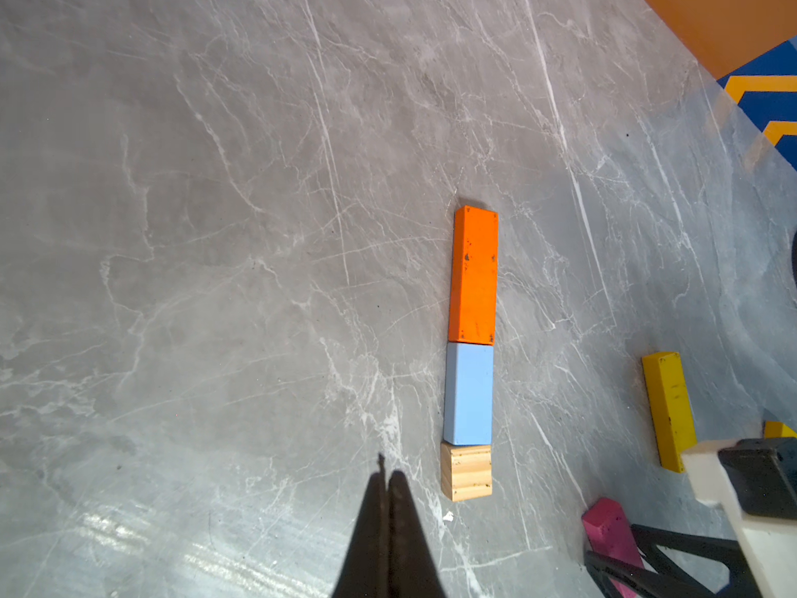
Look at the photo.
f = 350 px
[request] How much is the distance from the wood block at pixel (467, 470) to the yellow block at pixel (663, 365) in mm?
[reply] approx 202 mm
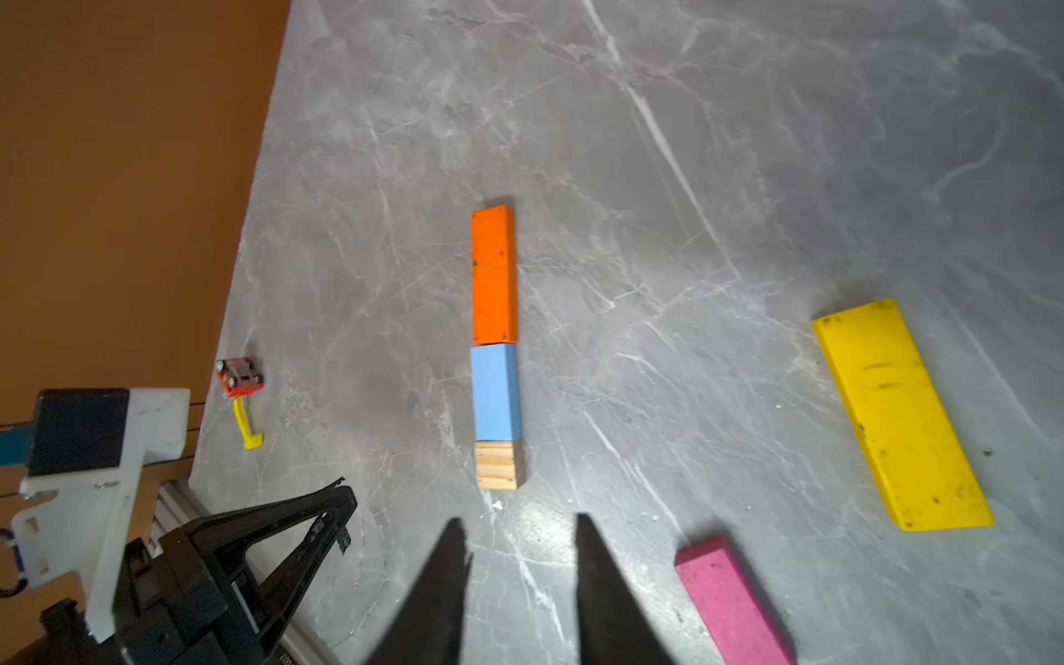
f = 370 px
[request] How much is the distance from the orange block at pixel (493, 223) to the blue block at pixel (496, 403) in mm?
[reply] approx 115 mm
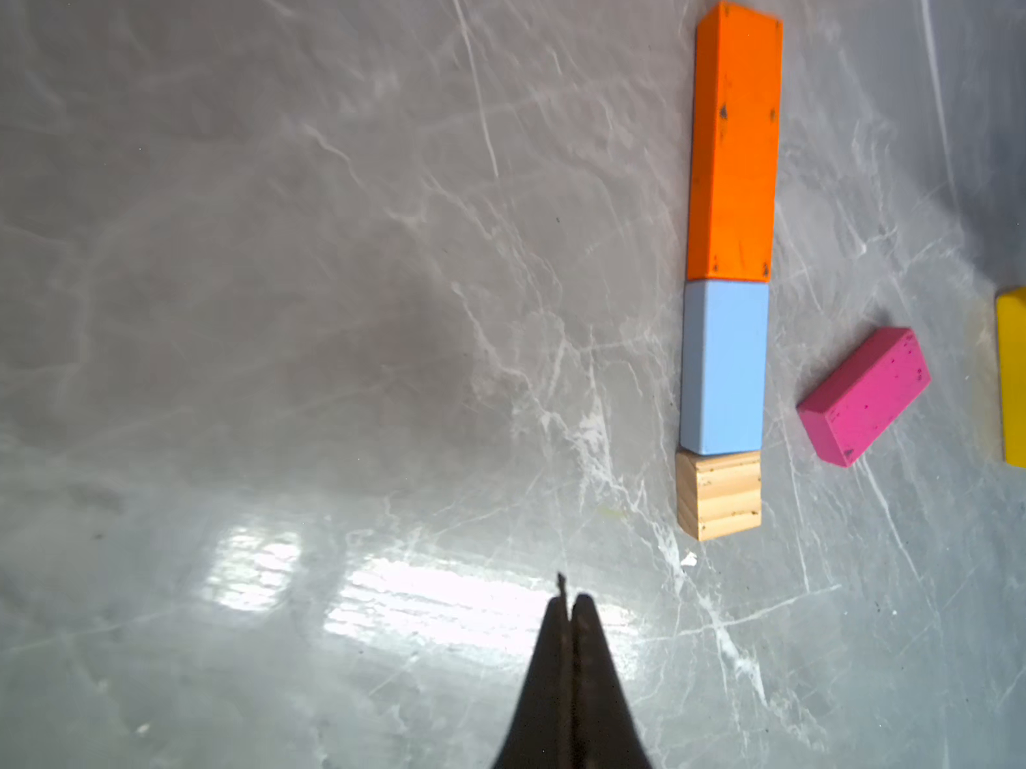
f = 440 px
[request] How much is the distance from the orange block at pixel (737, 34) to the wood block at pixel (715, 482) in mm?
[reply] approx 150 mm
